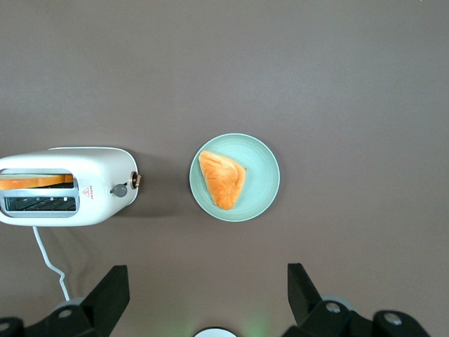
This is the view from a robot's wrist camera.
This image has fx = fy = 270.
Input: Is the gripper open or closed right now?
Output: The gripper looks open, with a wide gap between its two black fingers.
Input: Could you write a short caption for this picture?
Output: A white toaster sits beside a round pale green plate holding a golden-brown piece of food on a grey-brown surface.
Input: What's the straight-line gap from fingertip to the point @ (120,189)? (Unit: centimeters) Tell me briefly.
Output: I'd put it at 37.9 cm.
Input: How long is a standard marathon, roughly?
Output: About 42.2 kilometres
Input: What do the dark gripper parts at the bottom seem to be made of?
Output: Black plastic or coated metal
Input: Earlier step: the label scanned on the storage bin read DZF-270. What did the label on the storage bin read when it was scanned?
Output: The storage bin's label read DZF-270.
